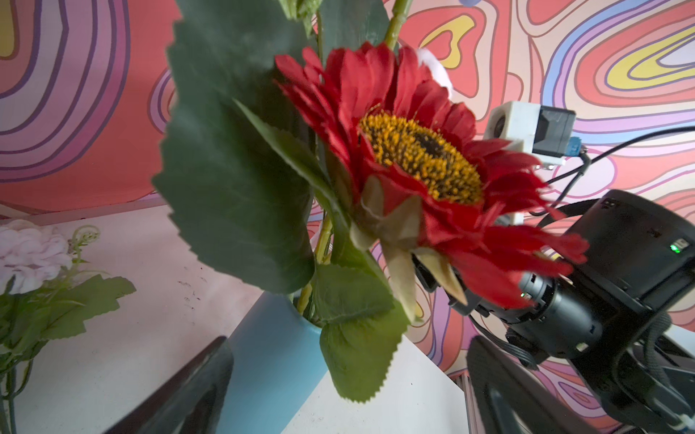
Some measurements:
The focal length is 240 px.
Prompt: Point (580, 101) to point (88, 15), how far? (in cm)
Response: ~73.7 cm

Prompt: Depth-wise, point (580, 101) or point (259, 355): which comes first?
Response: The nearer one is point (259, 355).

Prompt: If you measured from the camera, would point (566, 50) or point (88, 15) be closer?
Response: Point (88, 15) is nearer.

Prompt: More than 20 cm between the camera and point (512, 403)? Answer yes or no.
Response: No.

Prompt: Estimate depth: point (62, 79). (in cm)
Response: Its depth is about 27.6 cm.

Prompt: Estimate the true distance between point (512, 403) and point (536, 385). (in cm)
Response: Straight line: 0.8 cm.

